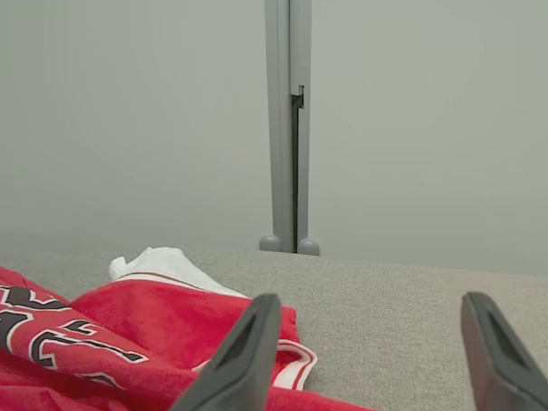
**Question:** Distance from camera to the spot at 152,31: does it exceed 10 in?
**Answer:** yep

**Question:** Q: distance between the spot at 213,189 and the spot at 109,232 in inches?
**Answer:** around 8.4 in

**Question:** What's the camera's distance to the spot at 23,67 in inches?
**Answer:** around 33.6 in

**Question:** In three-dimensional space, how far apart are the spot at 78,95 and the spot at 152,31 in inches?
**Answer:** around 6.8 in

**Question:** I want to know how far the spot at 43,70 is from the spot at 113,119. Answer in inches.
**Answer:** around 5.1 in

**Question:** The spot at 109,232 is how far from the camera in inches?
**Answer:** around 35.2 in

